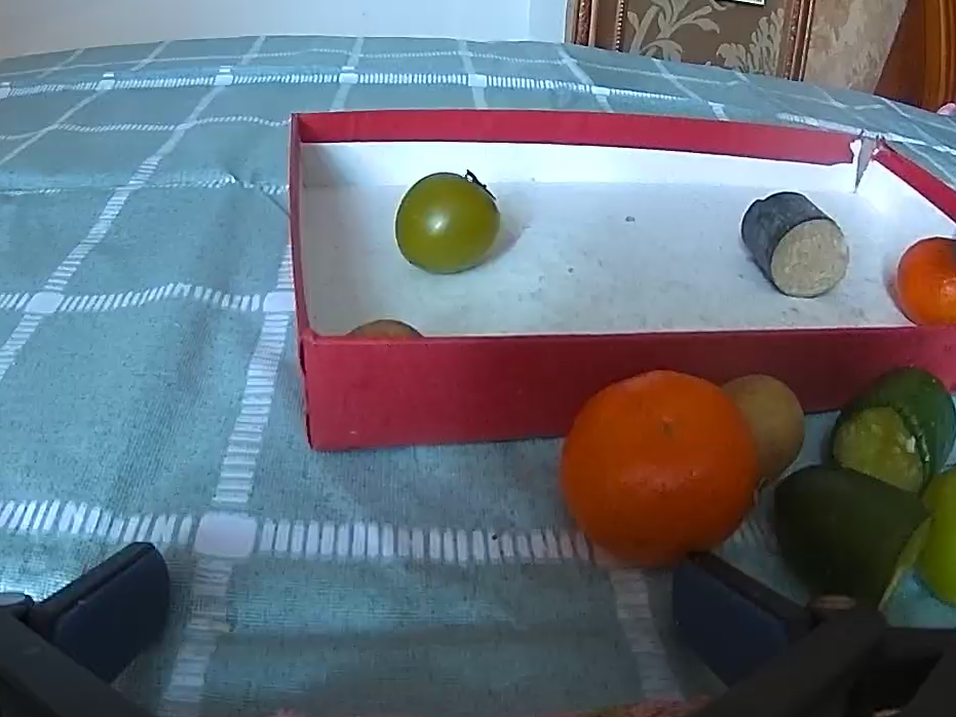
Question: In a re-render with exponential distance fog, which would show stronger contrast, the green tomato located at [445, 218] or the green fruit located at [850, 533]?
Answer: the green fruit

Question: Project the centers of the green tomato located at [445, 218] and the green fruit located at [850, 533] onto the image's horizontal axis. Which end of the resulting interval, right or left, comes from the green fruit located at [850, 533]?
Answer: right

Question: Assuming they are the same real size, which would fill less of this camera's frame, the green fruit located at [850, 533] or the green tomato located at [445, 218]?
Answer: the green tomato

Question: Asked which side of the green fruit located at [850, 533] the green tomato located at [445, 218] is on, which answer would be the truth, left or right?
Answer: left

